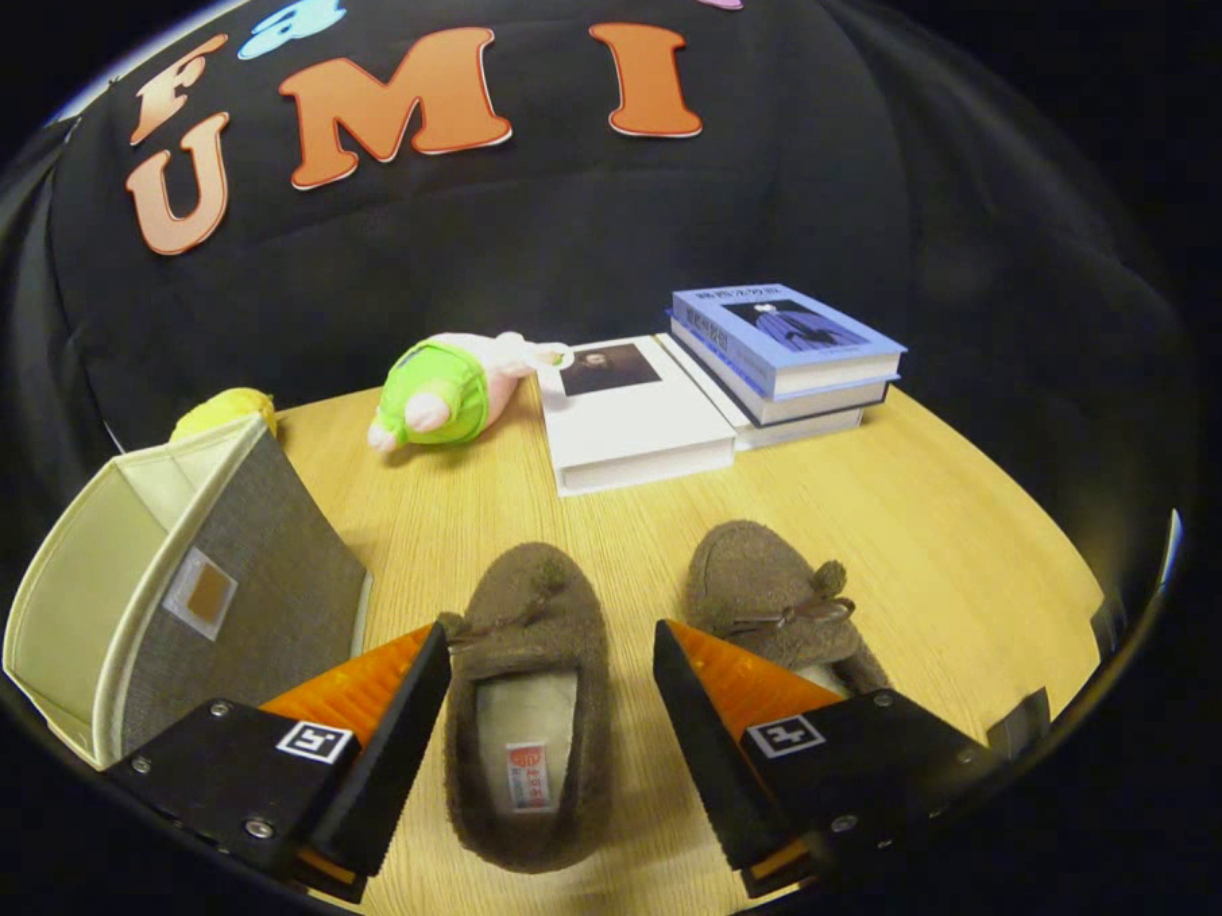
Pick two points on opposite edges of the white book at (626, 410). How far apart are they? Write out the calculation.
Real span ~ 15.7 cm
Endpoints: (545, 425), (705, 397)
Apparent span = sqrt((705 - 545)**2 + (425 - 397)**2) = 162 px
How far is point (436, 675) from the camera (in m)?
0.12
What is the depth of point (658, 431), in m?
0.37
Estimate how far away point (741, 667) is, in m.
0.10
